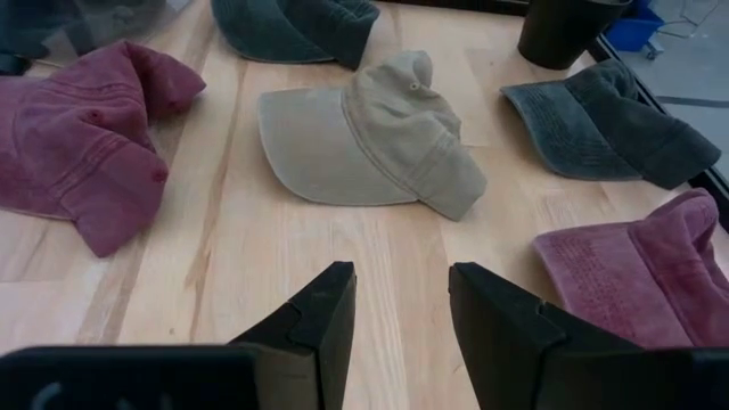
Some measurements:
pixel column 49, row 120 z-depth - 25.1 cm
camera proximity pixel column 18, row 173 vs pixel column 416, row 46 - pixel column 18, row 173
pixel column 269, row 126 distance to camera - 31.2 cm
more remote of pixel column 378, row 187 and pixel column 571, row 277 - pixel column 378, row 187
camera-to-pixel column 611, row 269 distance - 26.7 cm
